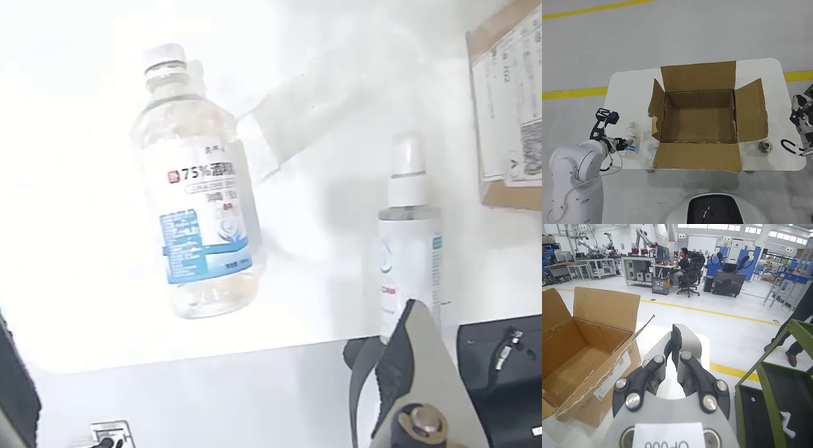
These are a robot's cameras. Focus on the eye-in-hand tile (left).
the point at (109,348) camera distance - 13 inches.
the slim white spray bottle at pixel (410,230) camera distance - 11 inches.
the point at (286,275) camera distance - 13 inches.
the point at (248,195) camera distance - 13 inches.
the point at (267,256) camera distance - 13 inches.
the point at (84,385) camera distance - 39 inches.
